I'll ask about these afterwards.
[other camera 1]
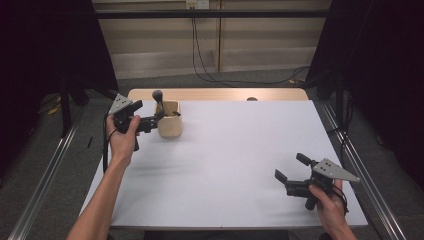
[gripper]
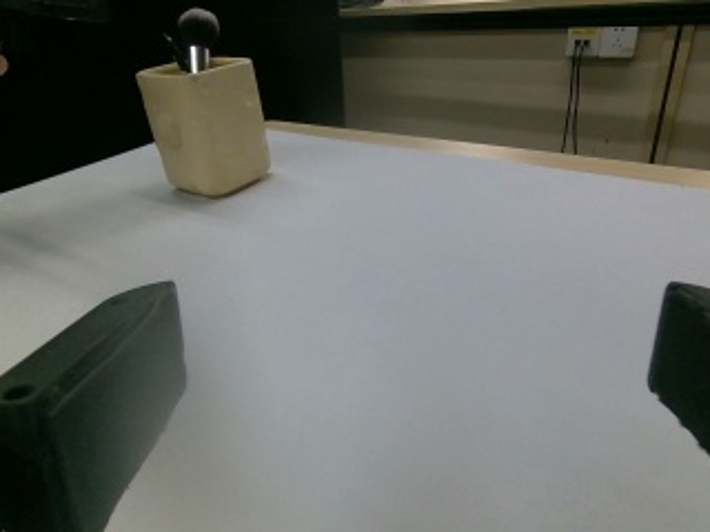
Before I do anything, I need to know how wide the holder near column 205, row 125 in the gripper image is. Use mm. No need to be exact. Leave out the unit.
94

